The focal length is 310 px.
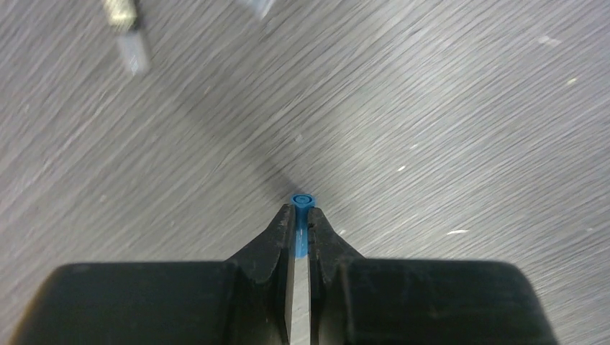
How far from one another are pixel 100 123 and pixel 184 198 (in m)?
0.050

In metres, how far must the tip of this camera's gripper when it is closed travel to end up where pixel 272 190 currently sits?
0.017

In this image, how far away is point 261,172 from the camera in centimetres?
14.9

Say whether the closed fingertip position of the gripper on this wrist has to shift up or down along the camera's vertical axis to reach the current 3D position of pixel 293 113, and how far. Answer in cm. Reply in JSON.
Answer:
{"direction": "up", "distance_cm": 4.4}

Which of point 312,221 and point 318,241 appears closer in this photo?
point 318,241

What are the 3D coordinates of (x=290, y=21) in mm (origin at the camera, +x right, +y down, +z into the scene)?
(-6, -60, 122)

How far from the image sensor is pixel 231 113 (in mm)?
137

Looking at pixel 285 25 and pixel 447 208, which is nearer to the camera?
pixel 285 25

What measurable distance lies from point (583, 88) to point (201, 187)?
0.178 meters

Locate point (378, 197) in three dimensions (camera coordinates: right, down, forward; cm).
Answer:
(3.6, 1.1, 15.5)

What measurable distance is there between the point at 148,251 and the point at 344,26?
0.491 feet

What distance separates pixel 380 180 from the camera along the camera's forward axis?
15.1cm

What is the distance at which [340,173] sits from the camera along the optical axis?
150mm

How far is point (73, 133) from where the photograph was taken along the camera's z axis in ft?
0.459

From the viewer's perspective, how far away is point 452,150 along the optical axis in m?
0.145

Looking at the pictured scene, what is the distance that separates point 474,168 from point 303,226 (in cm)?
9.2

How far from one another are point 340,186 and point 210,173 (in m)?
0.063

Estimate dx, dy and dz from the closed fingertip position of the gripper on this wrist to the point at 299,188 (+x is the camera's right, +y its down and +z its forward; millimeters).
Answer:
(0, -11, 3)

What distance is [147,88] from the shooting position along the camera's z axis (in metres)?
0.132

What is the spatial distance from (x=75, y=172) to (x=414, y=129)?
0.161m

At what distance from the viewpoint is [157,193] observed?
153 millimetres

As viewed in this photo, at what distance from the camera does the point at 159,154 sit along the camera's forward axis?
145mm

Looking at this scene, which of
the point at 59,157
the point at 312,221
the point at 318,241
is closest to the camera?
the point at 318,241

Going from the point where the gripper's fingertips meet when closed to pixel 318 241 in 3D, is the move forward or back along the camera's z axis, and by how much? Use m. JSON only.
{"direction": "back", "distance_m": 0.053}

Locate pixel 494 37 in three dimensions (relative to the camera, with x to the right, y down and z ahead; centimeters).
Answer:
(7.7, -5.5, 12.5)

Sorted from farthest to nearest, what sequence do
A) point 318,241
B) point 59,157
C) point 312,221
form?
point 59,157 > point 312,221 > point 318,241

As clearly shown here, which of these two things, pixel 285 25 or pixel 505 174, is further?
pixel 505 174
